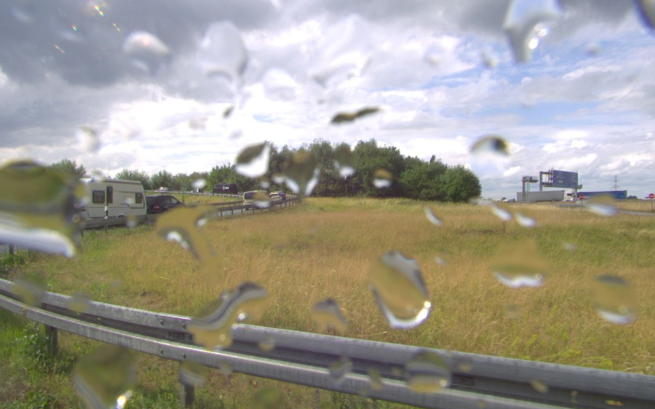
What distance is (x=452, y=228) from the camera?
27098 mm

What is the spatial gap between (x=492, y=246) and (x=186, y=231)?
15.0m

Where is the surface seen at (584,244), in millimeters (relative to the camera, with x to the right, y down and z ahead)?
(12079, 1817, 21803)

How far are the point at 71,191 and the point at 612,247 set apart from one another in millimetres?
26862

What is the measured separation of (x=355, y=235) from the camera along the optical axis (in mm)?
23907

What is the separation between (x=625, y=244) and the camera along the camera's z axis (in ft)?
71.6

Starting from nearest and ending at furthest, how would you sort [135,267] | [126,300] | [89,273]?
[126,300] < [89,273] < [135,267]

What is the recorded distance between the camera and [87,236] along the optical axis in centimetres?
1813

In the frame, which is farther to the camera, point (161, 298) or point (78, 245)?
point (78, 245)

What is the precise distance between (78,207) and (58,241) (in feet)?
26.8

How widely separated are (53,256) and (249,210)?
2553 cm

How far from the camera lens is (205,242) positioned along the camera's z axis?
19089 mm

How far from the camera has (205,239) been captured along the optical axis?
64.3 ft

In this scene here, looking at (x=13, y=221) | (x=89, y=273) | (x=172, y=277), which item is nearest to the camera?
(x=172, y=277)

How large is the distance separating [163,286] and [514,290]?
744 cm

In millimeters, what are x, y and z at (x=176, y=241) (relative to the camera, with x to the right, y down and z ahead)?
(-6354, 1480, 18661)

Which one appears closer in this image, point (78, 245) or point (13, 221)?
point (78, 245)

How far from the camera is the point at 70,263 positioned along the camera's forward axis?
472 inches

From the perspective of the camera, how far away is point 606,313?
7.89m

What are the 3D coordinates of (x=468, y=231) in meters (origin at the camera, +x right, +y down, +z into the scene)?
(7.92, 1.47, 25.91)

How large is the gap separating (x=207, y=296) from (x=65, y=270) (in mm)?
5413

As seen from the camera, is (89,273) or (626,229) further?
(626,229)

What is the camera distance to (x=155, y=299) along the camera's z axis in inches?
318
